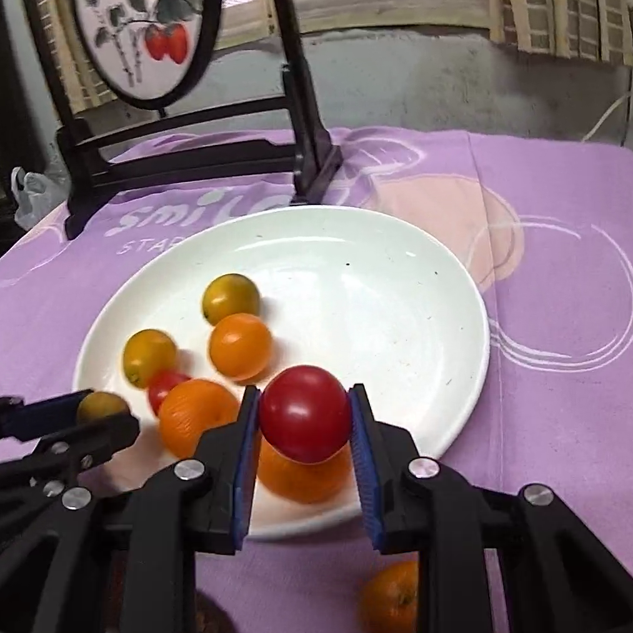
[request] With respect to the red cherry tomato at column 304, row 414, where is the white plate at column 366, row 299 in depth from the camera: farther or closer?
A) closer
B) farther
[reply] B
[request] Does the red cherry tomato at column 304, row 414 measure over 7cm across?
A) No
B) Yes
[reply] A
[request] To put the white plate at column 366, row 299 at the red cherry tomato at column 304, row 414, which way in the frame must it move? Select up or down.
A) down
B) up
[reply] A
